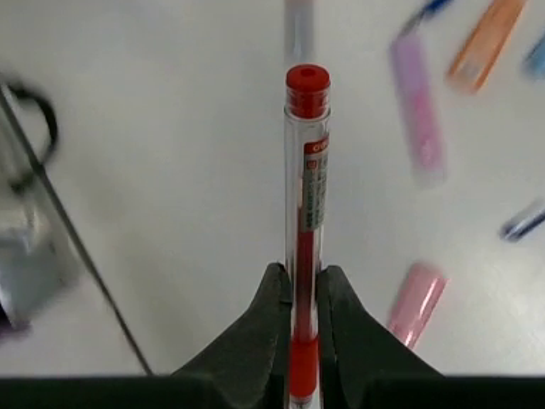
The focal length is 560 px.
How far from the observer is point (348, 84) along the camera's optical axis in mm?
444

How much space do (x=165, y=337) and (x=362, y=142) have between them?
23.1 centimetres

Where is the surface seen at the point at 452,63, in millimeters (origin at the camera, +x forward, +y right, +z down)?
(421, 139, -109)

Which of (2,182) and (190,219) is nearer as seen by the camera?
(190,219)

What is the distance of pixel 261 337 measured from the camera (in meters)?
0.096

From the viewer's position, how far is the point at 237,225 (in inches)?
18.35

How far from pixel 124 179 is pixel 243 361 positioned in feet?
1.424

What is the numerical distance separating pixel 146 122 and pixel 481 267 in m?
0.303

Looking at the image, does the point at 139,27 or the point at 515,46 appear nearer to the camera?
the point at 515,46

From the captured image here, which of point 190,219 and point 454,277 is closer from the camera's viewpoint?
point 454,277

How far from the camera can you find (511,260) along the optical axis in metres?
0.402

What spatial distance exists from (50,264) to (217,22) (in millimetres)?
256

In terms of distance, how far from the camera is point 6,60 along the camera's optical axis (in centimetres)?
54.1

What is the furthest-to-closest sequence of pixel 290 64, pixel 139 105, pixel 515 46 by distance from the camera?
pixel 139 105 → pixel 290 64 → pixel 515 46

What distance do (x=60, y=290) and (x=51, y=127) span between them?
0.484ft

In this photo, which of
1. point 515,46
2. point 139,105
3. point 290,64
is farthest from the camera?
point 139,105

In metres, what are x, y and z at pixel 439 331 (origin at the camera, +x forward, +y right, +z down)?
(0.414, 0.126, 0.096)

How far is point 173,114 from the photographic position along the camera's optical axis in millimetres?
488

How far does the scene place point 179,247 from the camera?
0.480 m

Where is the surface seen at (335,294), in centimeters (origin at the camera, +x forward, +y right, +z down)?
(12.0, 1.4, 1.9)

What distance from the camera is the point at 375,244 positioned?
0.432m

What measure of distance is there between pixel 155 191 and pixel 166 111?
0.069 m

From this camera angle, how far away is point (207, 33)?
0.482 m
